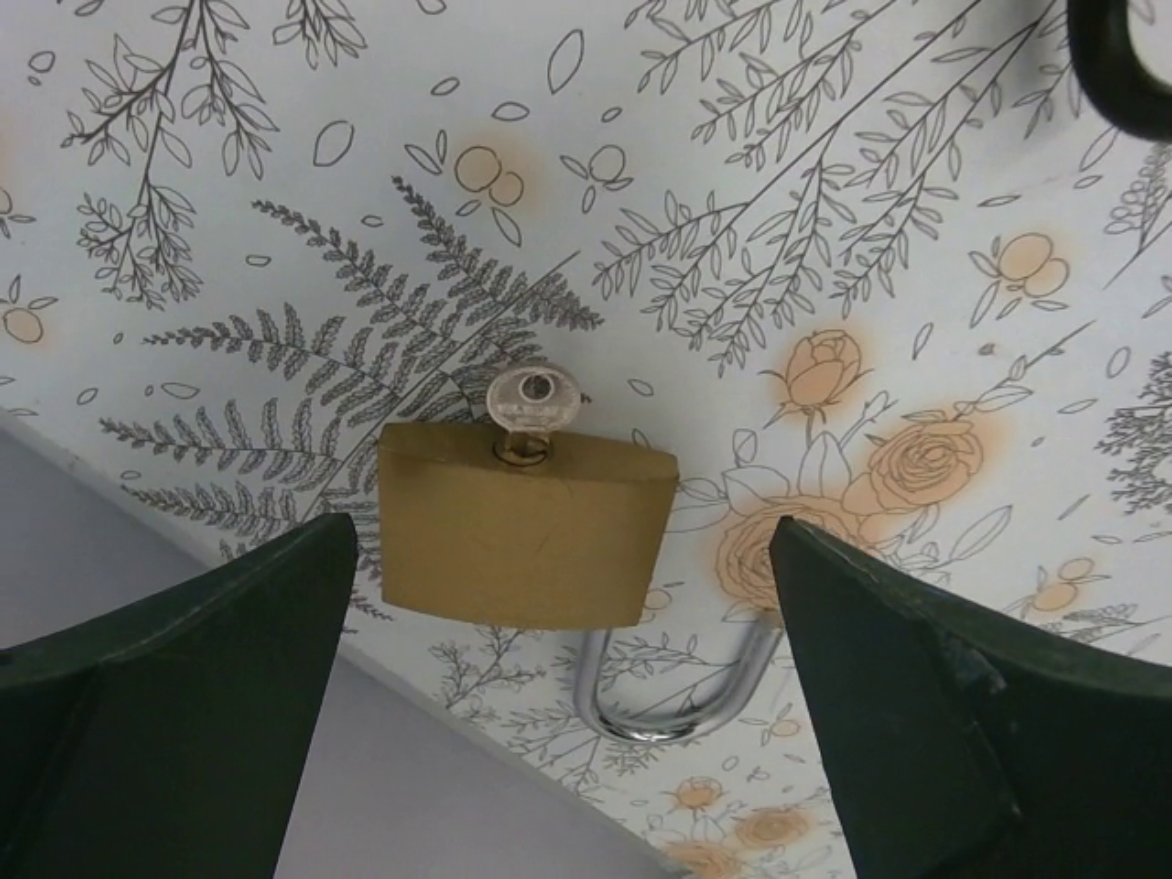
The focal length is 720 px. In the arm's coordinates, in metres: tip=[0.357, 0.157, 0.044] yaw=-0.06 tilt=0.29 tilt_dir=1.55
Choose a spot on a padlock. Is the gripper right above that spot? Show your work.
Padlock: at (522, 522)
Where the gripper would land: (566, 506)
Offset right in the picture ≈ -0.010 m
Offset up in the picture ≈ -0.005 m
Picture right, in the arm's axes = (cos(yaw), sin(yaw)) = (cos(-0.06), sin(-0.06)) = (0.998, -0.060)
Picture up, in the arm's axes = (-sin(yaw), cos(yaw)) = (0.060, 0.998)
Move = offset right × picture right + offset up × picture up = -0.010 × (0.998, -0.060) + (-0.005) × (0.060, 0.998) = (-0.010, -0.004) m
New position = tip + move = (0.357, 0.157) + (-0.010, -0.004) = (0.347, 0.153) m
Length of the move = √((-0.010)² + (-0.004)²) = 0.011 m
Lined up (within 0.02 m)? 0.011 < 0.02, so yes
